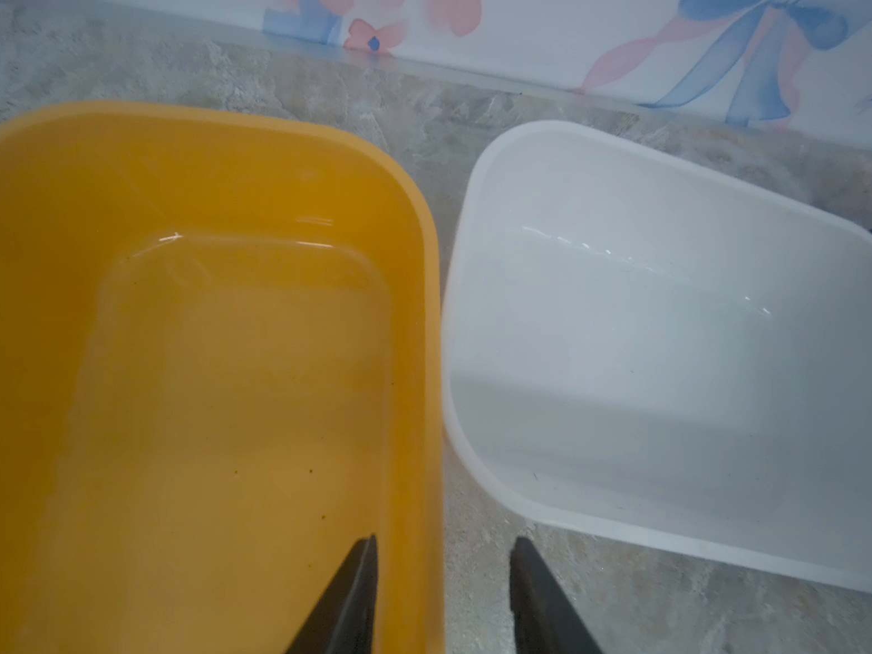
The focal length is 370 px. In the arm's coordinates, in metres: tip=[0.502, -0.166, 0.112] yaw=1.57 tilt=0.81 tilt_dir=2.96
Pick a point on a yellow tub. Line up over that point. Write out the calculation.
Yellow tub: pixel (178, 308)
Where the gripper would land: (426, 544)
Offset right in the picture ~ -0.113 m
Offset up in the picture ~ 0.094 m
Picture right, in the arm's axes = (cos(yaw), sin(yaw)) = (cos(1.57), sin(1.57)) = (0.001, 1.000)
Picture up, in the arm's axes = (-sin(yaw), cos(yaw)) = (-1.000, 0.001)
Move = offset right * picture right + offset up * picture up = -0.113 * (0.001, 1.000) + 0.094 * (-1.000, 0.001) = (-0.094, -0.113) m
New position = tip + move = (0.502, -0.166) + (-0.094, -0.113) = (0.408, -0.279) m
Length of the move = sqrt((-0.094)**2 + (-0.113)**2) = 0.147 m
Lined up to begin with (within 0.02 m)? 0.147 >= 0.02, so no
